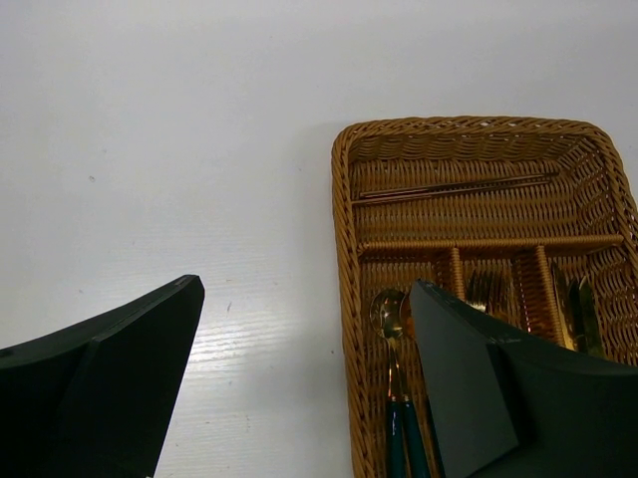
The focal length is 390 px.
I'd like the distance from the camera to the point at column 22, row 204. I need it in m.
0.382 m.
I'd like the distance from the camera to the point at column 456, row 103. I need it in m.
0.462 m.
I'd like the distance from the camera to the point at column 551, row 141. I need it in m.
0.411 m.
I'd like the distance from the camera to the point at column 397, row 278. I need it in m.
0.392 m.
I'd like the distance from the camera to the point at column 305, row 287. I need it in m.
0.387 m.
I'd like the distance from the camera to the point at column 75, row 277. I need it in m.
0.368 m.
